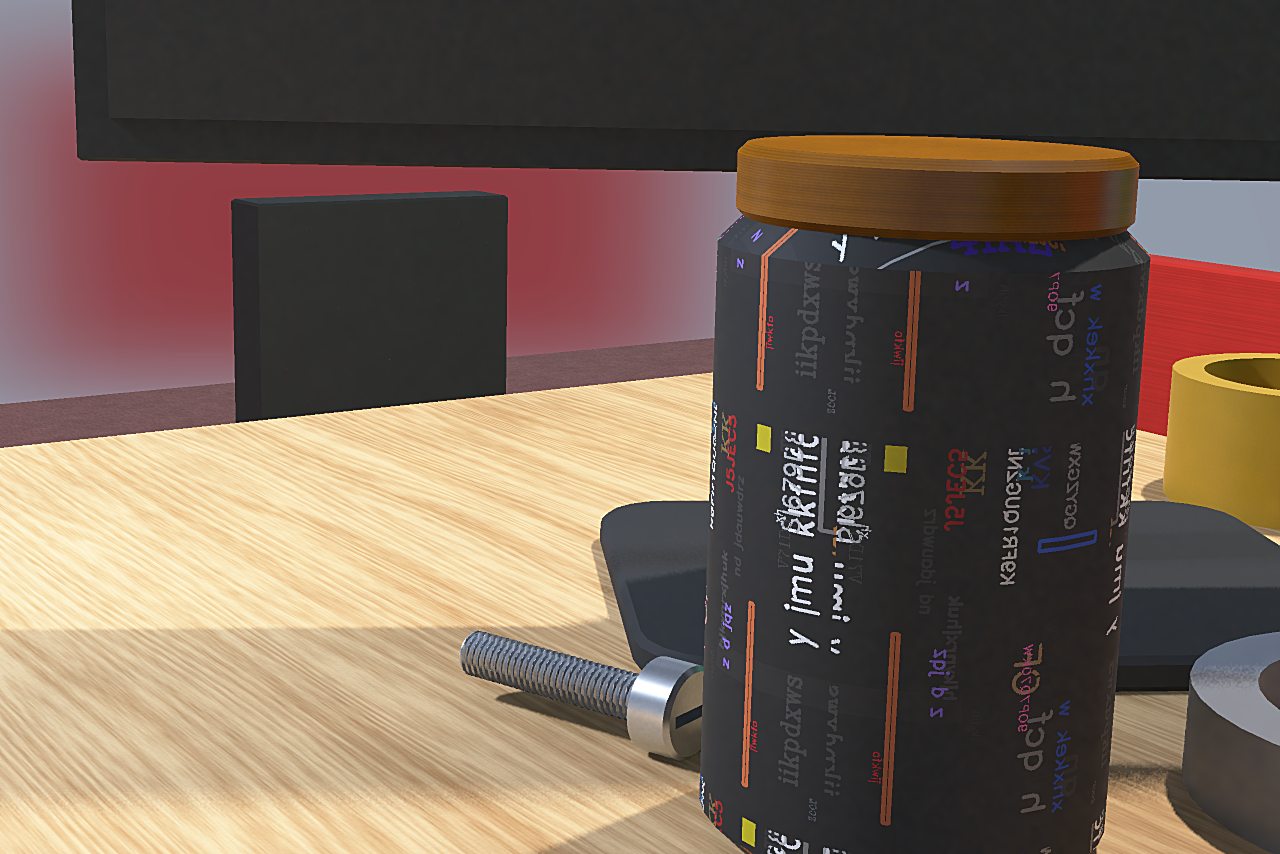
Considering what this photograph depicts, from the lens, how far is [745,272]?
36.5 centimetres

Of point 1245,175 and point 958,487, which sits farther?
point 1245,175

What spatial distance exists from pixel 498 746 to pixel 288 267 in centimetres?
232.7

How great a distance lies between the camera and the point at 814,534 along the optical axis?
359 millimetres

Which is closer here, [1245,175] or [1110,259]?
[1110,259]

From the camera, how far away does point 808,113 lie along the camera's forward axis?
21.15 inches

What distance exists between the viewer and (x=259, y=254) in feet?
8.786

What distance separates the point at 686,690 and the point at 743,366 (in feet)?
0.333

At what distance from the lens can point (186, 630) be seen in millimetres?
529

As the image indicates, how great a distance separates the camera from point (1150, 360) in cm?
191.0

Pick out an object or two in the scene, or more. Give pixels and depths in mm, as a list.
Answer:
- bolt (604, 689): 452 mm

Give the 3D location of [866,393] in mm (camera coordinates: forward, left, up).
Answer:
(349, -42, 6)

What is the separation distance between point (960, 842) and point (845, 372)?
9.5cm

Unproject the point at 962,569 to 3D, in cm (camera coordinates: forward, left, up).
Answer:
(35.3, -6.0, -2.7)

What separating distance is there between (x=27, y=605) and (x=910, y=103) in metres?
0.294

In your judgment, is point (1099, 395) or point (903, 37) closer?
point (1099, 395)

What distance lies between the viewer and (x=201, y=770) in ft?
1.415

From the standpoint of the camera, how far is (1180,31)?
0.543 meters
